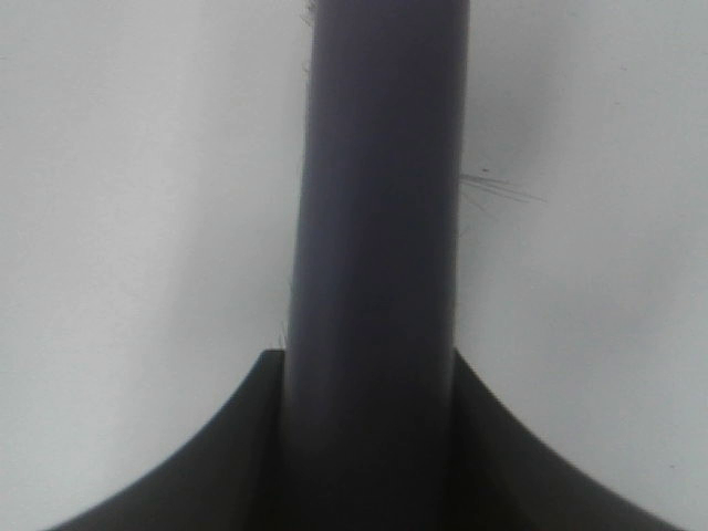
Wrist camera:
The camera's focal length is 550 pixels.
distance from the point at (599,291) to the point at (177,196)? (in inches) Approximately 5.8 inches.
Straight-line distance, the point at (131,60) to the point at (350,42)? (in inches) Approximately 3.7 inches.
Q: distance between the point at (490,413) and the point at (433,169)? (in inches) Approximately 1.7 inches.
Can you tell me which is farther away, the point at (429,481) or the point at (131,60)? The point at (131,60).
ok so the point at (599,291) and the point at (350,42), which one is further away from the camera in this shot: The point at (599,291).
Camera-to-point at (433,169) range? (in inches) Approximately 3.9 inches.
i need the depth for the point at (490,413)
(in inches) Approximately 3.6 inches.
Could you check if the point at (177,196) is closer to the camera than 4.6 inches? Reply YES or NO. NO.
